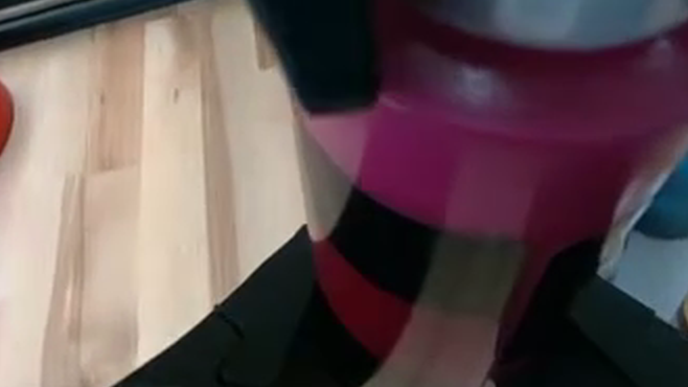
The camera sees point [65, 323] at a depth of 41 centimetres.
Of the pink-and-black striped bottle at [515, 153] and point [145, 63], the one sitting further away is point [145, 63].
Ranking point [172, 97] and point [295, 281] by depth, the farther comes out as point [172, 97].
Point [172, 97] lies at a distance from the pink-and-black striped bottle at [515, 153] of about 46 centimetres.
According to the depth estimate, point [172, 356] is 7 centimetres from the camera.
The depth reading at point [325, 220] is 7 centimetres.
